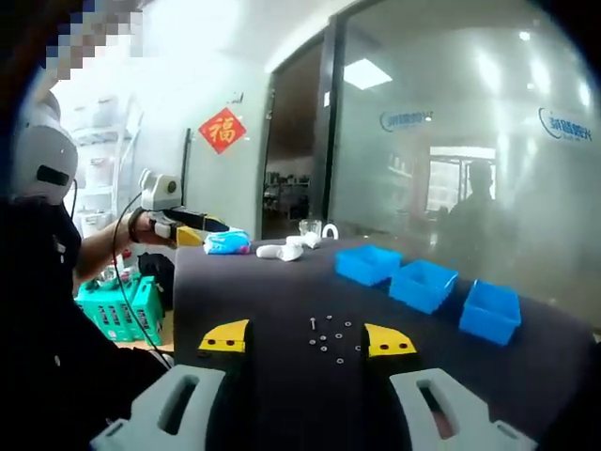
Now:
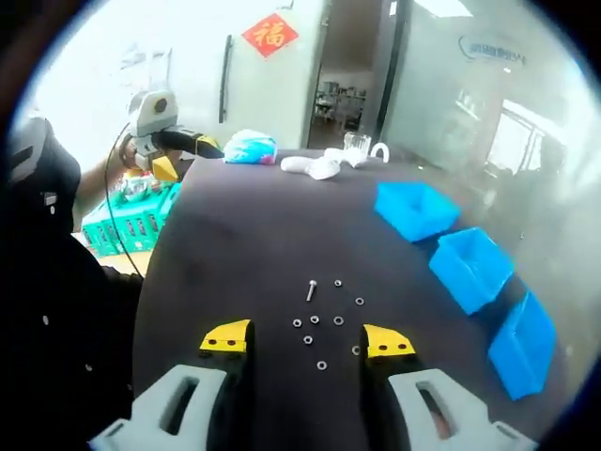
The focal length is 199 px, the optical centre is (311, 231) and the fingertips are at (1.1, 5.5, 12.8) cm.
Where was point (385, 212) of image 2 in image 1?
[346, 272]
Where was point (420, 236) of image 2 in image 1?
[376, 280]
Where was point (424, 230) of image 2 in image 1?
[379, 274]
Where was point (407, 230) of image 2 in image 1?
[365, 279]
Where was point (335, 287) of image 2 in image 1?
[328, 319]
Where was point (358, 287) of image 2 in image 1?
[343, 317]
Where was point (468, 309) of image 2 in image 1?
[429, 311]
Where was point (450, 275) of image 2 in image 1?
[407, 295]
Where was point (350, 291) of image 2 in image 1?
[339, 319]
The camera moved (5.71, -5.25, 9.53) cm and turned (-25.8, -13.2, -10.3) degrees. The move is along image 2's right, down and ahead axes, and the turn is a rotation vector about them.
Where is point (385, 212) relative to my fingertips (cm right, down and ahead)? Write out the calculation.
Match in image 1: (346, 272)
Lens distortion: too large to triangulate
Depth by eye ≈ 34.9 cm
Right of the camera ≈ 13.6 cm
Down from the camera ≈ -3.5 cm
Offset = (right, down, depth) − fingertips = (13.6, -3.5, 34.9) − (1.1, 5.5, 12.8) = (12.5, -9.0, 22.1) cm
If I closed now, would that point be between the fingertips? no
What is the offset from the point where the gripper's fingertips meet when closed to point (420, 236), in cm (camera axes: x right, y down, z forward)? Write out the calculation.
Match in image 1: (376, 280)
Lens distortion: too large to triangulate
Depth by eye ≈ 30.5 cm
Right of the camera ≈ 18.6 cm
Down from the camera ≈ 0.8 cm
Offset = (right, down, depth) − fingertips = (18.6, 0.8, 30.5) − (1.1, 5.5, 12.8) = (17.5, -4.7, 17.7) cm
If I closed now, would that point be between the fingertips? no
